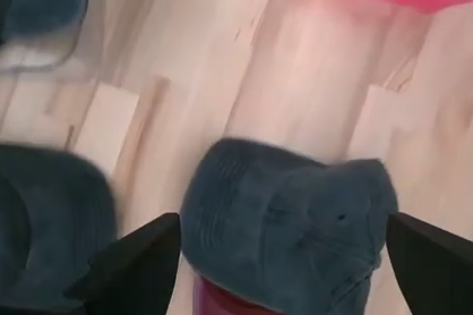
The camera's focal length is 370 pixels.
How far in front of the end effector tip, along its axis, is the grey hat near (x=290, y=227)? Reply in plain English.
20.2 cm ahead.
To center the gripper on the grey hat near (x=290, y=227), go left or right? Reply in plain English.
Right for the grey hat near (x=290, y=227).
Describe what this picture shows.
A blurry view looks down on dark blue-grey fabric items, possibly caps, on a pale wooden surface, with black gripper fingers at the lower edge and bits of pink and dark red nearby.
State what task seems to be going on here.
The gripper seems to be reaching down to pick up a dark fabric item from the wooden surface.
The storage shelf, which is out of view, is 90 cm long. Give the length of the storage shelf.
The storage shelf is 90 cm long.
